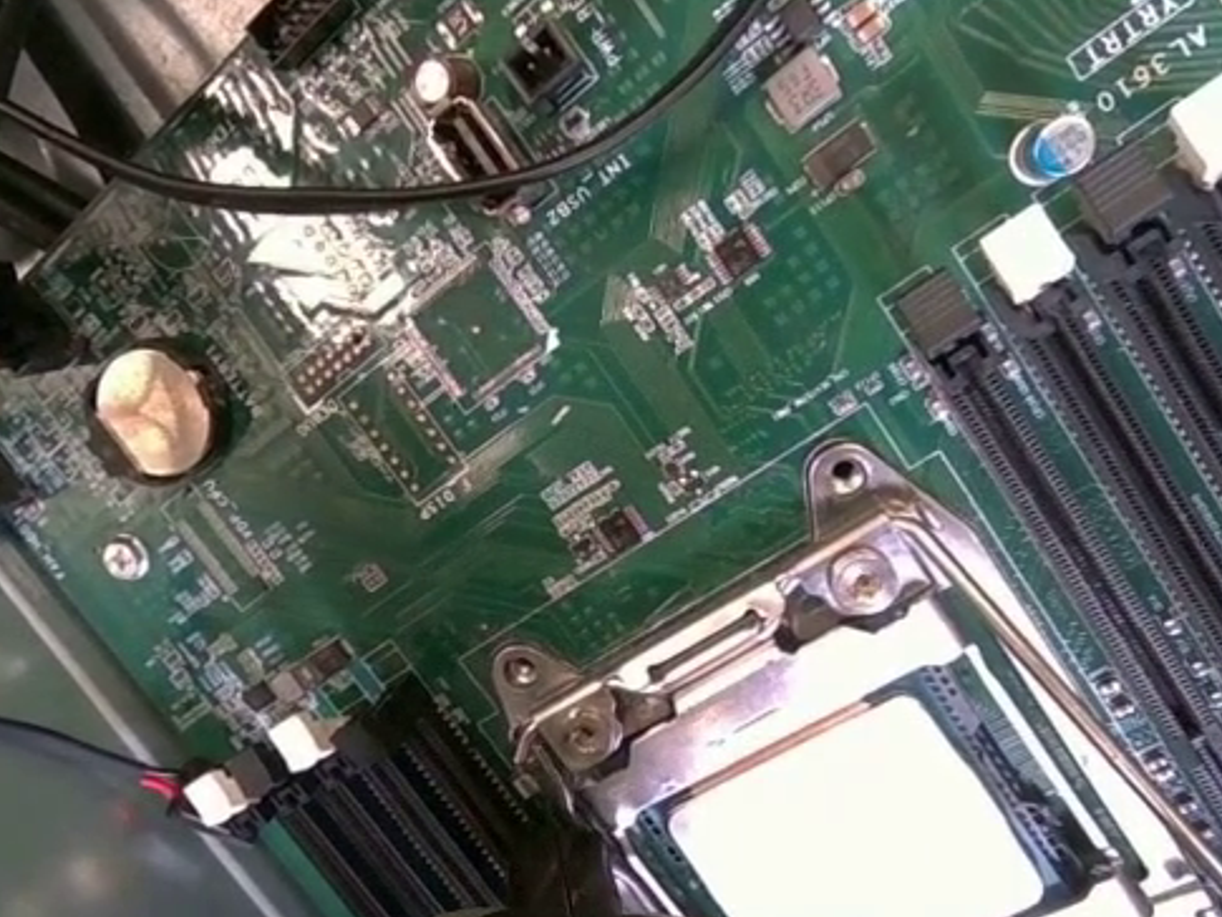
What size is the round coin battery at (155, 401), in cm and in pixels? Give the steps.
Physical size ≈ 2.1 cm
Edges: (119, 354), (202, 463)
Apparent size = √((202 - 119)² + (463 - 354)²) = 137 px
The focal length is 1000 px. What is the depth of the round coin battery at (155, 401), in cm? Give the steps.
Distance from the camera = focal length × physical size / apparent size = 1000 × 2.1 / 137 = 15.3 cm
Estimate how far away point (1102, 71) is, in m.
0.114
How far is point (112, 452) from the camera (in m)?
0.159
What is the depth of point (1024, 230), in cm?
10.5
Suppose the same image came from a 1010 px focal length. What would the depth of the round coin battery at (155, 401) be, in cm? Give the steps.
Distance from the camera = focal length × physical size / apparent size = 1010 × 2.1 / 137 = 15.5 cm
